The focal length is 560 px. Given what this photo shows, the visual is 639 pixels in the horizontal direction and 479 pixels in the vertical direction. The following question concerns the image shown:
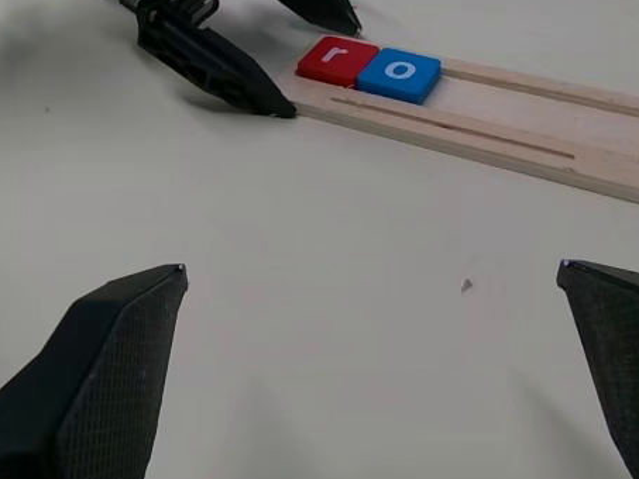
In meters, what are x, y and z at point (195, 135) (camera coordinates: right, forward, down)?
(-0.056, 0.249, -0.047)

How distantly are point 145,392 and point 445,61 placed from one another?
0.23m

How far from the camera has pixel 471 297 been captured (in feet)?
0.58

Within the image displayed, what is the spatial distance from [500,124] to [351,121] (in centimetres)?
6.2

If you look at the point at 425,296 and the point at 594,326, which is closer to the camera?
the point at 594,326

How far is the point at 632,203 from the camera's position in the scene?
19.9cm

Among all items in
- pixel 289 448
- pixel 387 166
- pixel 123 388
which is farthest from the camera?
pixel 387 166

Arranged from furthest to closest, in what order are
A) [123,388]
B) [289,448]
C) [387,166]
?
[387,166]
[289,448]
[123,388]

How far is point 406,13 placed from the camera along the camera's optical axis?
30.7 centimetres

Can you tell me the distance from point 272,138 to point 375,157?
47 mm

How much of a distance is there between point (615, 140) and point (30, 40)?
0.31m

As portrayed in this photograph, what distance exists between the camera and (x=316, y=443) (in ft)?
0.49

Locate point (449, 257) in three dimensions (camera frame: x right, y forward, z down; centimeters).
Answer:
(4.4, 19.0, 0.6)

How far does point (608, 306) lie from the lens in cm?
8.8

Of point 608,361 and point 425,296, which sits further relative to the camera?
point 425,296

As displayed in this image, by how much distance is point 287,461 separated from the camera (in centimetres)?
14.7

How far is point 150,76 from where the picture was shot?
0.926 feet

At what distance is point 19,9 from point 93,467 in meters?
0.36

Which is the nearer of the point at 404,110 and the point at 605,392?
the point at 605,392

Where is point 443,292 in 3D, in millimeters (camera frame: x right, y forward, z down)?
(40, 180, 17)

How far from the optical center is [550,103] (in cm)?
23.9

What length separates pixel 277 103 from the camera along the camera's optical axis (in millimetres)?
249

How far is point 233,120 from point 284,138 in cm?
2.9
